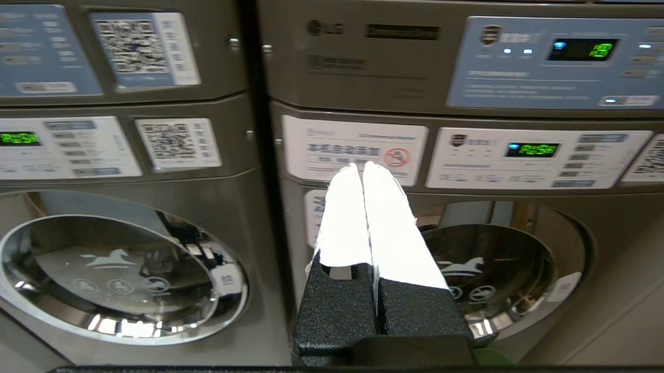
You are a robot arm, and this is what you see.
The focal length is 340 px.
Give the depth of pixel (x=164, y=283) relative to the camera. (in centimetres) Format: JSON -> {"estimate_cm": 72.8}
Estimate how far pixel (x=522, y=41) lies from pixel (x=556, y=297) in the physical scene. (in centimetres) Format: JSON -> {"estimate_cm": 62.5}
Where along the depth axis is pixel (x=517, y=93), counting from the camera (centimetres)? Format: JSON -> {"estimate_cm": 39.8}
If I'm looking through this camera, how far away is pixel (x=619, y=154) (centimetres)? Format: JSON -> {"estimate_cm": 46.7}
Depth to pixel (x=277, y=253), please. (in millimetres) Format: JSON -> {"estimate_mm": 725}
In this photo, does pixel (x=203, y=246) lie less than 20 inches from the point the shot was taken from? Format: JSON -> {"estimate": false}
